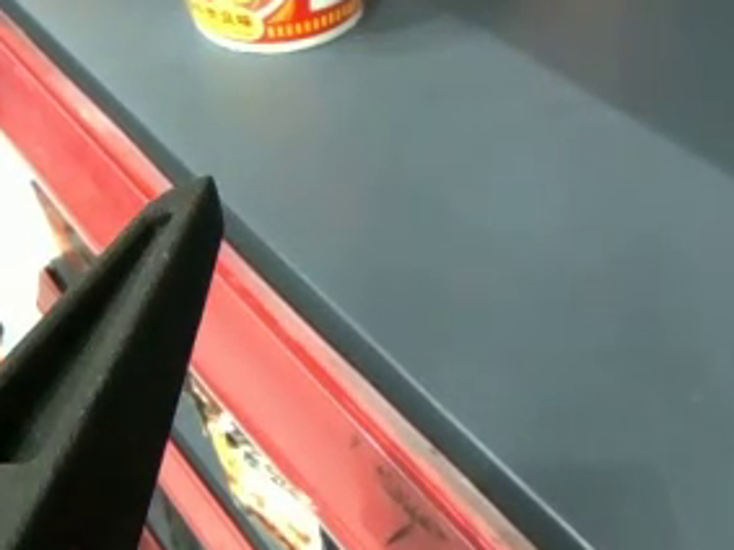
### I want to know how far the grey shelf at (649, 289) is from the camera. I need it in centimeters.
24.2cm

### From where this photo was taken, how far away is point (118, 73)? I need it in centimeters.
34.0cm

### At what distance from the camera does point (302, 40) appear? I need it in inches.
13.2in

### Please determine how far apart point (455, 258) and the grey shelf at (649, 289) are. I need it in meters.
0.059m

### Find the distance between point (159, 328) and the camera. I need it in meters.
0.105m

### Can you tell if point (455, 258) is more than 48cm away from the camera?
No

